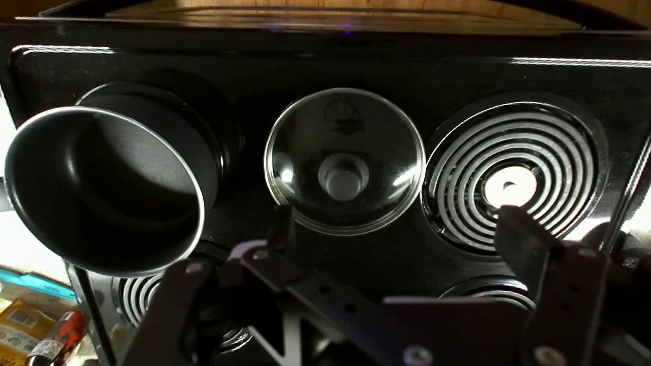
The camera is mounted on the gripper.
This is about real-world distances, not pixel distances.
Can you estimate how far point (415, 213) is from point (235, 85)? Approx. 27.1 cm
Find the lid. Give the pixel, then the depth in cm. If it isn't there, say 'not visible'. (346, 138), 44.1 cm
distance camera point (369, 208) Approx. 47.8 cm
I want to know how far the pot at (106, 198) is from the camera. If it isn't there, say 'not visible'. Approx. 46.1 cm
